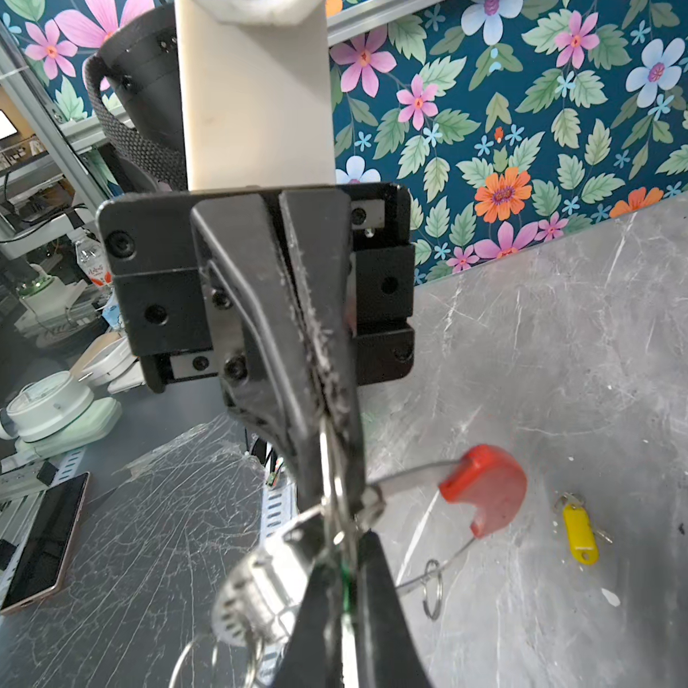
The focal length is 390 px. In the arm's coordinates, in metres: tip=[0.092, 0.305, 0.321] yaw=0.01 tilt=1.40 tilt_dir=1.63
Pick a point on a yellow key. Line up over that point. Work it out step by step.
Yellow key: at (580, 534)
Spot straight below the gripper: (343, 552)
Gap right in the picture ≈ 0.130 m
Gap up in the picture ≈ 0.129 m
Picture right, in the arm's axes = (cos(yaw), sin(yaw)) = (cos(0.01), sin(0.01)) = (1.000, 0.010)
Picture up, in the arm's axes = (-sin(yaw), cos(yaw)) = (-0.010, 1.000)
Move = gap right × picture right + gap up × picture up = 0.130 × (1.000, 0.010) + 0.129 × (-0.010, 1.000) = (0.129, 0.130) m
New position = tip + move = (0.092, 0.305) + (0.129, 0.130) = (0.221, 0.435) m
Length of the move = √(0.129² + 0.130²) = 0.183 m
Lined up to begin with (within 0.02 m)? 0.183 ≥ 0.02, so no
